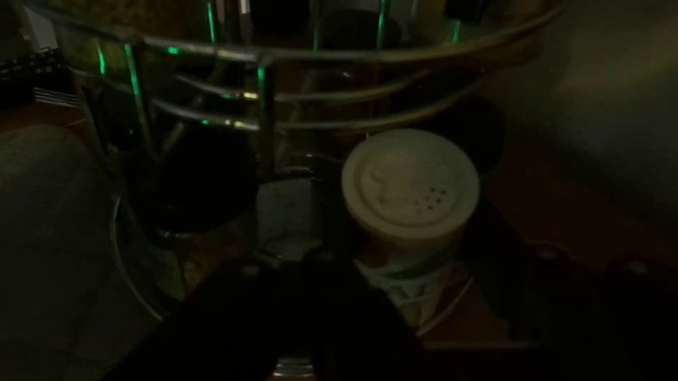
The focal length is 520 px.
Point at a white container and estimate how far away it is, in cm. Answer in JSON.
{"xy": [410, 175], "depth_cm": 15.3}
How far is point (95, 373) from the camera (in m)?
0.218
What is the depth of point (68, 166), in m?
0.313
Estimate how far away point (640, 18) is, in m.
0.290
